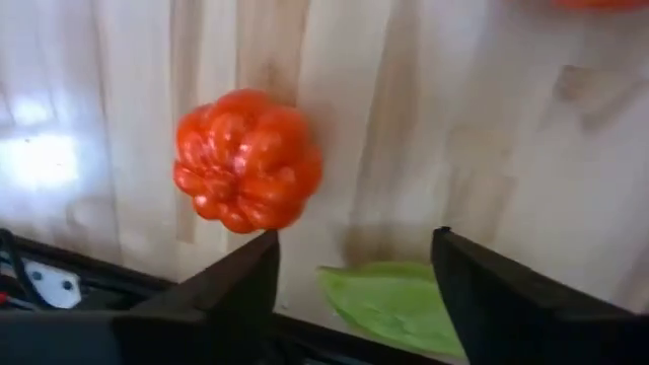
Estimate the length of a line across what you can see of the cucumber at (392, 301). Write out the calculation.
Actual size ≈ 4.8 cm
Edge pixels: (388, 344), (397, 263)
Size in pixels = √((397 - 388)² + (344 - 263)²) = 81 px
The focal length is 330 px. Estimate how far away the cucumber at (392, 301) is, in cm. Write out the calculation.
Distance from the camera = focal length × actual size / size in pixels = 330 × 4.8 / 81 = 19.6 cm
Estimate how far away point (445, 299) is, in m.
0.095
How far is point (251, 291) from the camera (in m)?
0.077
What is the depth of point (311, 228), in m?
0.230
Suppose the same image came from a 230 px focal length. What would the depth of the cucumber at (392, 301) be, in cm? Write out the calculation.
Distance from the camera = focal length × actual size / size in pixels = 230 × 4.8 / 81 = 13.6 cm
